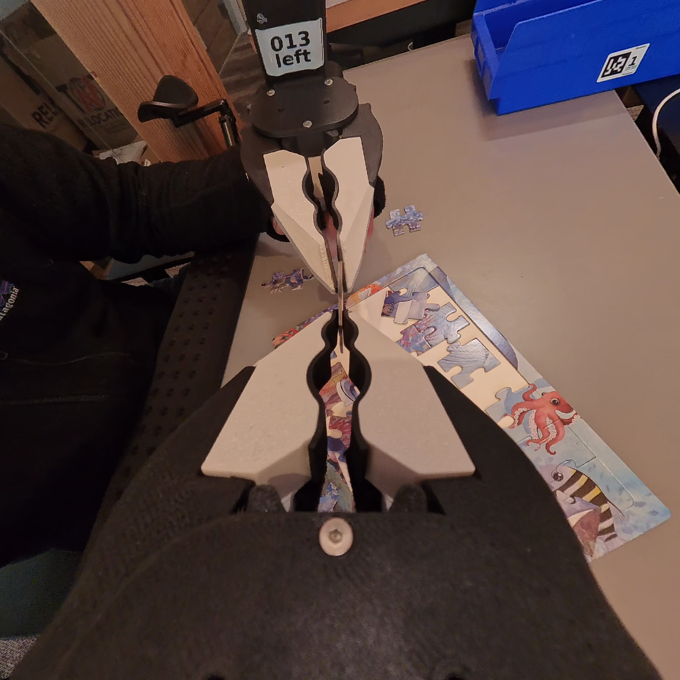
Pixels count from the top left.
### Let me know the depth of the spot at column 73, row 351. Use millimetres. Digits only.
289

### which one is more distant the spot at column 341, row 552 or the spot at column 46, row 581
spot at column 46, row 581

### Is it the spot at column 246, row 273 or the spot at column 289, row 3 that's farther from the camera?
spot at column 246, row 273

